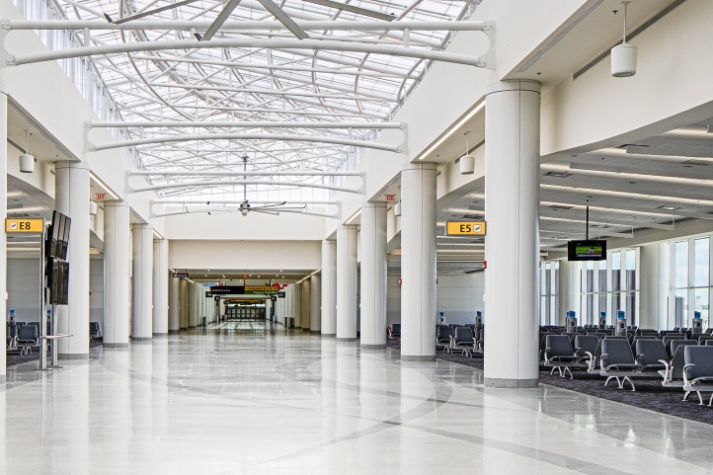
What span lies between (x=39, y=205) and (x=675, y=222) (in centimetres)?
2201

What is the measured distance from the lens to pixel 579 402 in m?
14.5

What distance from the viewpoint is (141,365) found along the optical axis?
21.7 metres

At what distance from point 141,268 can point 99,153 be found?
1346 centimetres

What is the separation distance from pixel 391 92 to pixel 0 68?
20847mm

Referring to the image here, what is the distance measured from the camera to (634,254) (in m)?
42.5

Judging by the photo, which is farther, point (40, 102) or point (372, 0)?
point (372, 0)

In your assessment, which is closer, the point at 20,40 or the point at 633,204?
the point at 20,40

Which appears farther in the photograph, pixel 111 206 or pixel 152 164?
pixel 152 164

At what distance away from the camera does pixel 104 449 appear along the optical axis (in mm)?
8536

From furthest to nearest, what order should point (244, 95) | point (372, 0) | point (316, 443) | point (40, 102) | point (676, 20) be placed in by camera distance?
1. point (244, 95)
2. point (372, 0)
3. point (40, 102)
4. point (676, 20)
5. point (316, 443)

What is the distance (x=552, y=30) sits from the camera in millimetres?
13757

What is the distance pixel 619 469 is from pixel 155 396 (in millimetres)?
7721

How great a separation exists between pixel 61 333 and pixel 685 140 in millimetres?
14183

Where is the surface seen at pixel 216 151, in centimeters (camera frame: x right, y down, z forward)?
(-475, -291, 3420)

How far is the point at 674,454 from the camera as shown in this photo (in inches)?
356

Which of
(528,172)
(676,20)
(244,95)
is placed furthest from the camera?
(244,95)

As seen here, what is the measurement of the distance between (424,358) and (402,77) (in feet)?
38.3

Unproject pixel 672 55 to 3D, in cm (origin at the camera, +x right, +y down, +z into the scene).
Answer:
(379, -221, 1288)

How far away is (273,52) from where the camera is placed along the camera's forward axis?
33.2m

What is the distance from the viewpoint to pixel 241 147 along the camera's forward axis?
41127 mm

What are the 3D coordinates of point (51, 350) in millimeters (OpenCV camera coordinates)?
(-6972, 2584, 22726)

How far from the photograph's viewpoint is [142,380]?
1720cm
